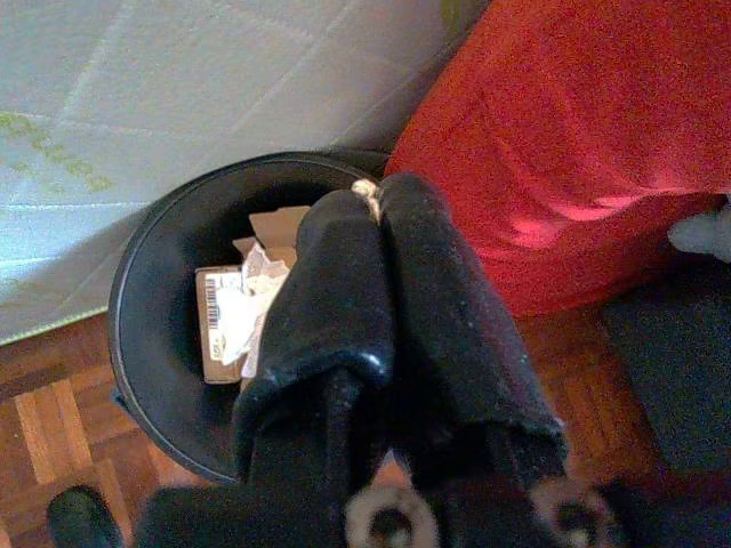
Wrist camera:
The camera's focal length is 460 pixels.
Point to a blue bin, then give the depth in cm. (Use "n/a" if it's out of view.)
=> n/a
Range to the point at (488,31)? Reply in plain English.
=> Approximately 22.5 cm.
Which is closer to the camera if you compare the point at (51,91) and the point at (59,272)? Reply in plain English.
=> The point at (51,91) is nearer the lens.
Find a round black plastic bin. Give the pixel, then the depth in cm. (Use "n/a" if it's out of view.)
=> (149,297), 43.5 cm
